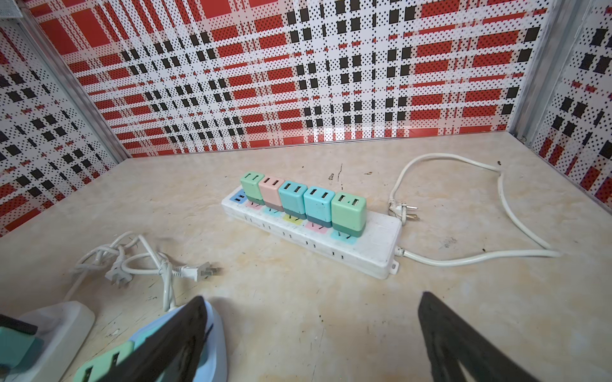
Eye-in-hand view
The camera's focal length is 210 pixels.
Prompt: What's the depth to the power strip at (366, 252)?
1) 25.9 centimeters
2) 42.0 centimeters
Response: 1

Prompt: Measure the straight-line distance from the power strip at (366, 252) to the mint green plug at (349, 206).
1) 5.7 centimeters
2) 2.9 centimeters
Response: 1

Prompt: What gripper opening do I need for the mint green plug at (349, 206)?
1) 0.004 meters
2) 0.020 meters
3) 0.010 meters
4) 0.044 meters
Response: 4

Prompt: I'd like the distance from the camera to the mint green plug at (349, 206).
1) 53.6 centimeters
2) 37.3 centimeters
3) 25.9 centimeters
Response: 3

